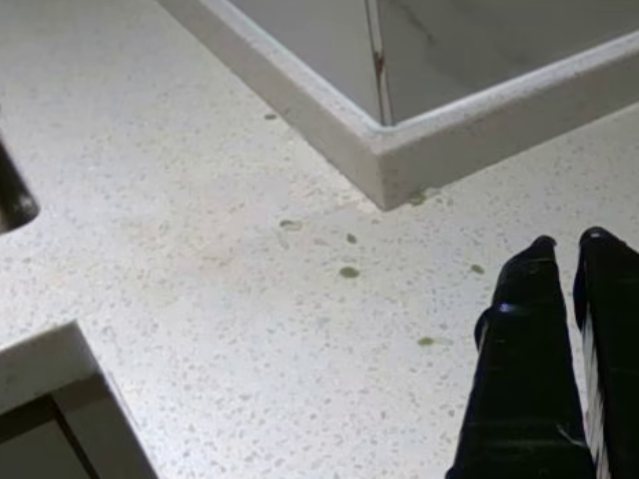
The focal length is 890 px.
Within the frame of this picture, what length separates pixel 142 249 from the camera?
53.7cm

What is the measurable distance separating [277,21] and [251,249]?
6.67 inches

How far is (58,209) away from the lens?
22.78 inches

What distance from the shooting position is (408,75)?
50.9 centimetres

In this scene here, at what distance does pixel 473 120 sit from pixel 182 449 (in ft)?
0.828

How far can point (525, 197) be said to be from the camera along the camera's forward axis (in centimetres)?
51.9

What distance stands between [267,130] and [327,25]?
103 mm

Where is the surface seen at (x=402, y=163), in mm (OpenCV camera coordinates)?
(49, -44, 520)

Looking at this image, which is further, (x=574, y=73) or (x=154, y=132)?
(x=154, y=132)

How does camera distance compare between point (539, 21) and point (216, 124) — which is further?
point (216, 124)

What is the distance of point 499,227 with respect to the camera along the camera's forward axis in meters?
0.502

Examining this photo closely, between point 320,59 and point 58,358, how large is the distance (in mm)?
230

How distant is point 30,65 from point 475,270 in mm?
417

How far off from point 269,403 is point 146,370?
0.069m

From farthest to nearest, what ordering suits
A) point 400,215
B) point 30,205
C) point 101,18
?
point 101,18 > point 30,205 > point 400,215

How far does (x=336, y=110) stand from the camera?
21.56 inches

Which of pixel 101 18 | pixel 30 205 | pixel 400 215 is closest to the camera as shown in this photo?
pixel 400 215

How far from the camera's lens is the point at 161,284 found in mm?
510

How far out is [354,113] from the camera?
539mm

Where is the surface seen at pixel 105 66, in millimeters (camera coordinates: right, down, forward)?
(-152, -126, 716)

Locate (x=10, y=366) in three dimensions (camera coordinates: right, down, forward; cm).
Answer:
(-15.4, 6.7, 49.7)

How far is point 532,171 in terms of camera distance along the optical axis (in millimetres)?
538
